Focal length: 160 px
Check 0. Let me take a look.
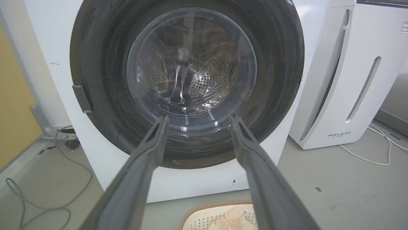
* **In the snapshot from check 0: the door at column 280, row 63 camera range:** 348 millimeters
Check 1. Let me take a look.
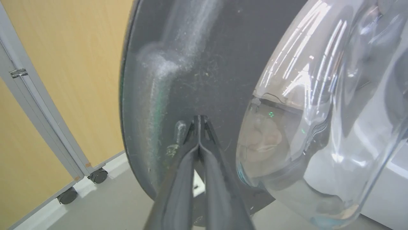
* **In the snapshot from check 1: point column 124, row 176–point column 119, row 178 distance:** 20 millimeters
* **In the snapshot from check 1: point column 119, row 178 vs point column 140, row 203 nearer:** point column 140, row 203
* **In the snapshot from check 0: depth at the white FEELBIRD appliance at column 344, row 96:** 659 millimeters
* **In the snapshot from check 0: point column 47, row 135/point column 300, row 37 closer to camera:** point column 300, row 37
